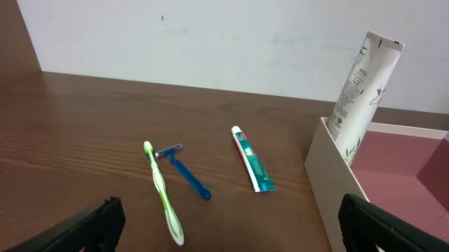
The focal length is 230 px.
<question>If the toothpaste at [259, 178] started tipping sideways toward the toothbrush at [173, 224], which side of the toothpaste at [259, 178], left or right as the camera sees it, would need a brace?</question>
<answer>left</answer>
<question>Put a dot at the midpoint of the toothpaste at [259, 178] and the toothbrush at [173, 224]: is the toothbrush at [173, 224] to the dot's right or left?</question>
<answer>left</answer>
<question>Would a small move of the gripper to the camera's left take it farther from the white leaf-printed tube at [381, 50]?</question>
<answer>yes</answer>
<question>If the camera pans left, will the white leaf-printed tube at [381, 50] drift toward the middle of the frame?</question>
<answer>no</answer>
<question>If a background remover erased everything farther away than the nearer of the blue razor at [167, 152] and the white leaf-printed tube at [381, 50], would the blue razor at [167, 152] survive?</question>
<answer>no</answer>
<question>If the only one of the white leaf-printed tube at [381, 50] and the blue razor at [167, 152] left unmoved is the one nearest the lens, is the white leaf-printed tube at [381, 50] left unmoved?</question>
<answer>yes</answer>
